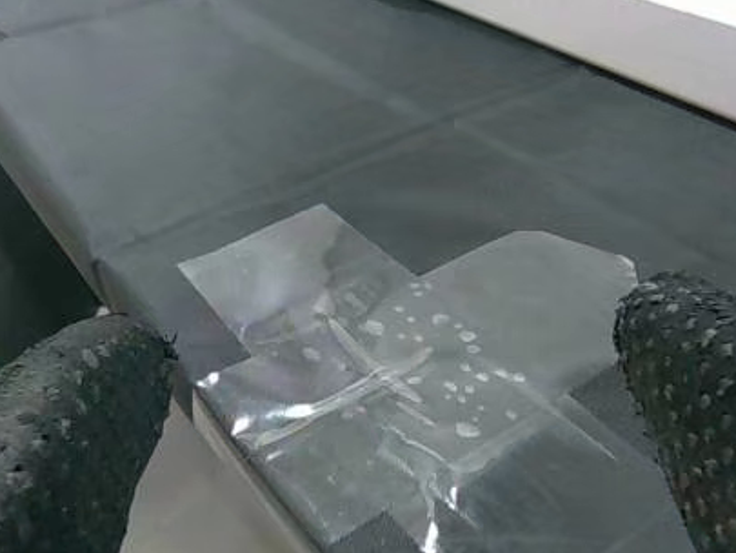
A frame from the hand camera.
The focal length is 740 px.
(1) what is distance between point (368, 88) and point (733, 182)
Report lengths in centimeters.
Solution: That's roughly 12.9cm.
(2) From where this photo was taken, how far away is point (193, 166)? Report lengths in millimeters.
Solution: That's 233mm.
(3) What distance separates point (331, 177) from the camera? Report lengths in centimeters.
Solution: Point (331, 177) sits about 22.7cm away.
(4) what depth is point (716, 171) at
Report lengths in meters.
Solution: It's about 0.230m away.
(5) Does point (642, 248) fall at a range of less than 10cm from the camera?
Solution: no
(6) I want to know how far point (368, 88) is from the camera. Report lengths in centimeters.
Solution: About 27.8cm.
